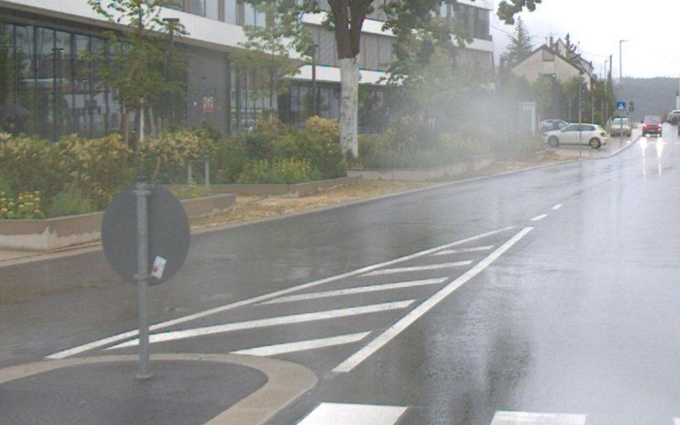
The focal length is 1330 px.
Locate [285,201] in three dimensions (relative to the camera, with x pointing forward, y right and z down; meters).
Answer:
(24.02, -0.97, -0.18)

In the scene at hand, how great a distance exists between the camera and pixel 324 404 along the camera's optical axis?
23.9ft

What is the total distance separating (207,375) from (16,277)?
9.26 m

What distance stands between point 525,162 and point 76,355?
3986 centimetres

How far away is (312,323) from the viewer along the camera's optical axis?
1015 centimetres

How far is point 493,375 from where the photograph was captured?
26.3 ft

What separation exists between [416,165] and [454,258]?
20.3m

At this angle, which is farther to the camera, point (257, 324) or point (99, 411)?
point (257, 324)

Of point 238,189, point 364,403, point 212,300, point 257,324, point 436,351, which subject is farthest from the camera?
point 238,189

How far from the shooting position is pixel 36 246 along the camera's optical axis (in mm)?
16334

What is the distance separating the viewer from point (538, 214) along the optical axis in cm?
2242

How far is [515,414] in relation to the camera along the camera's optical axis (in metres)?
7.04

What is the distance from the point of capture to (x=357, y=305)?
11088 mm

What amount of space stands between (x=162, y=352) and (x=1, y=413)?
5.91ft

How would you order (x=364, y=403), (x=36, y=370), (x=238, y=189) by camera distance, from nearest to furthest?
(x=364, y=403) < (x=36, y=370) < (x=238, y=189)

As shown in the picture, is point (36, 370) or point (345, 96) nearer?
point (36, 370)

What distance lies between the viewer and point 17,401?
284 inches

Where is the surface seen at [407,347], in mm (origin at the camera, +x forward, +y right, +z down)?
(9202, 462, 879)

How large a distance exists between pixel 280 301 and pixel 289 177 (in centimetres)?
1744

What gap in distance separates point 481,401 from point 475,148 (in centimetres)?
4139

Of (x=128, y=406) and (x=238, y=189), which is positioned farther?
(x=238, y=189)

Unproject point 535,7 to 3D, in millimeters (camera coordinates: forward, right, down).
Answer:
(40201, 5943, -5990)

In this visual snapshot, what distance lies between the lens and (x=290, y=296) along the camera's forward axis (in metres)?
11.6
